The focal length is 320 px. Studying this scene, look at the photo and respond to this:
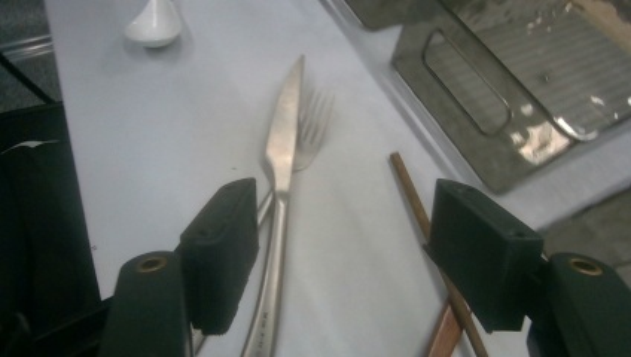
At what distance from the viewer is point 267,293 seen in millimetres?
188

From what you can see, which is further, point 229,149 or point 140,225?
point 229,149

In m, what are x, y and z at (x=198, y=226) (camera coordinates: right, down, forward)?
(-0.026, 0.011, 0.074)

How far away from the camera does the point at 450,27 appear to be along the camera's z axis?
0.214 metres

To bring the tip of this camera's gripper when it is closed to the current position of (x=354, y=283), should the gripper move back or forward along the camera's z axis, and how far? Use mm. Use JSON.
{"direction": "forward", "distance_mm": 89}

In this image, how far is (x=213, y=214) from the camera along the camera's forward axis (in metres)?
0.079

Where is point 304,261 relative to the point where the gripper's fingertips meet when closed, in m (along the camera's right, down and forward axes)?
(-0.016, 0.045, 0.092)

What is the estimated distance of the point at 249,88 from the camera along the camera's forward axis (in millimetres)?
263

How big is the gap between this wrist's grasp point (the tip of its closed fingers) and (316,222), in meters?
0.107

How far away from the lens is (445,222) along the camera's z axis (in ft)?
0.301

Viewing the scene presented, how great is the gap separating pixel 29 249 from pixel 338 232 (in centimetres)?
21.7

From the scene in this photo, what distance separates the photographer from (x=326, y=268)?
0.204 metres

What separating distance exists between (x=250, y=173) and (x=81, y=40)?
0.193 meters

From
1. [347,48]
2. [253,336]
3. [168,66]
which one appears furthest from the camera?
[347,48]

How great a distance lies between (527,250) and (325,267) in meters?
0.147

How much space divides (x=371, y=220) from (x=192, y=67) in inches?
7.52

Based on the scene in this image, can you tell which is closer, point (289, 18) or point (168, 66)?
point (168, 66)

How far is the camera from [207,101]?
25.4 cm

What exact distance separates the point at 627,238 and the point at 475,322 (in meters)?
0.090

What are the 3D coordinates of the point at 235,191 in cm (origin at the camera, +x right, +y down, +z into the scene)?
(-2.2, 0.3, 9.0)

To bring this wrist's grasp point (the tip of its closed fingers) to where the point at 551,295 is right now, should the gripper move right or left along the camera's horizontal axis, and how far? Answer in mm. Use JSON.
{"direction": "right", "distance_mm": 38}

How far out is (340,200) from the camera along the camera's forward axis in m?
0.226

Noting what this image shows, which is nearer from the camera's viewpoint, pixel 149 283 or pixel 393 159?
pixel 149 283

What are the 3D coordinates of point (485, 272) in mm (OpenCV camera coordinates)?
(40, 22, 75)

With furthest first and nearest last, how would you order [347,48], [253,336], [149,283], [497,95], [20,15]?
[20,15] → [347,48] → [497,95] → [253,336] → [149,283]

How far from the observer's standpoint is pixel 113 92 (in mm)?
249

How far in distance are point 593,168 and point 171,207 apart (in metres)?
0.322
